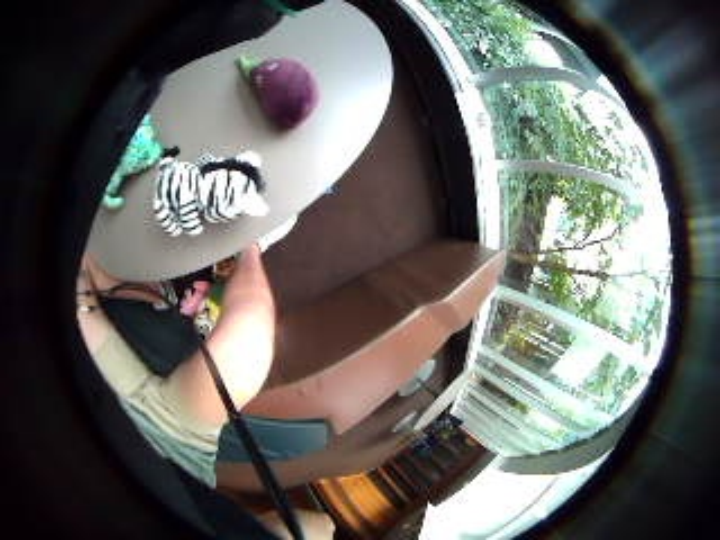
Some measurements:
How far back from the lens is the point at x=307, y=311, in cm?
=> Depth: 70.3 cm.
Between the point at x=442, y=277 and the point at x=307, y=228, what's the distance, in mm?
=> About 638 mm, straight-line.
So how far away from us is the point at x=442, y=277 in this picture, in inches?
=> It's roughly 28.9 in from the lens.
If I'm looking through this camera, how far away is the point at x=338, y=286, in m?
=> That's 0.838 m.
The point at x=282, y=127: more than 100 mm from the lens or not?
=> Yep.
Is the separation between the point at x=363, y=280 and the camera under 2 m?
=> Yep.
